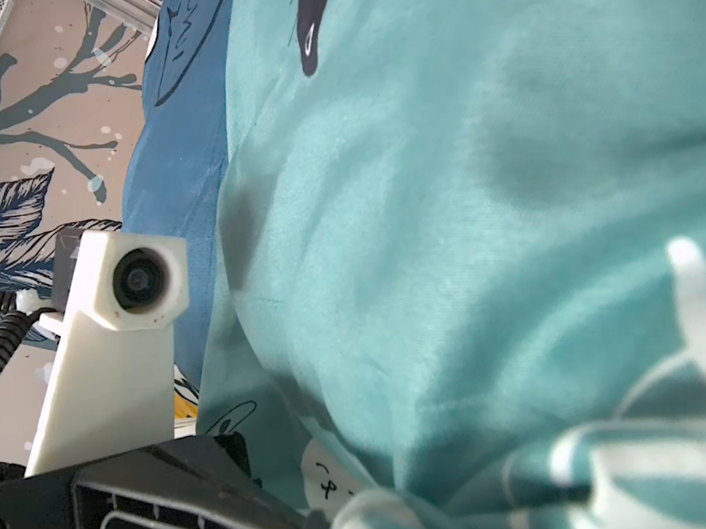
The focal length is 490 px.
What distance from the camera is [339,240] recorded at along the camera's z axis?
133 millimetres

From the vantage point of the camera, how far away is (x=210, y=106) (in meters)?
0.328

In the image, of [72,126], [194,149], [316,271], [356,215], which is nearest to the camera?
[356,215]

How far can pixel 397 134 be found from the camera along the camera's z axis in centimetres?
10.9

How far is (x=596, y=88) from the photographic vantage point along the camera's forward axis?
2.78 inches

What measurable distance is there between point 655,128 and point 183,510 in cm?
12.4

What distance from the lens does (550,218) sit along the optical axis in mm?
74

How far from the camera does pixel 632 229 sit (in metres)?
0.066

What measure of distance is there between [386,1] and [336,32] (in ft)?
0.101

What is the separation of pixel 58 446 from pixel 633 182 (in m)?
0.173

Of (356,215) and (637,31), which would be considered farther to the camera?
(356,215)

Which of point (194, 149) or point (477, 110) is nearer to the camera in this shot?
point (477, 110)

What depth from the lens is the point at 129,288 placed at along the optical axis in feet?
0.526

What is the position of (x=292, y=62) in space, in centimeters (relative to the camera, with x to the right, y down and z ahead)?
(-2.3, -7.0, 18.1)

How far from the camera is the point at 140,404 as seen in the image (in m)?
0.172

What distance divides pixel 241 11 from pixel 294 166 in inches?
4.43

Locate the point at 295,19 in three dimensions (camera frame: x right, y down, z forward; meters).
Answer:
(-0.022, -0.086, 0.182)

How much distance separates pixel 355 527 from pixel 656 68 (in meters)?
0.079

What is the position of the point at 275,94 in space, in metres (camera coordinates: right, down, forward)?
(-0.031, -0.063, 0.192)

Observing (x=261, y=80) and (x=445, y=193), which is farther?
(x=261, y=80)

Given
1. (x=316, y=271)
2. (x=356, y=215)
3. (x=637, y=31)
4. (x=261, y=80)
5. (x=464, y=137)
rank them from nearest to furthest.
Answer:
(x=637, y=31) → (x=464, y=137) → (x=356, y=215) → (x=316, y=271) → (x=261, y=80)

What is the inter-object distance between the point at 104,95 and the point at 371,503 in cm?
86.6

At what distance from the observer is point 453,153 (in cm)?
9.0
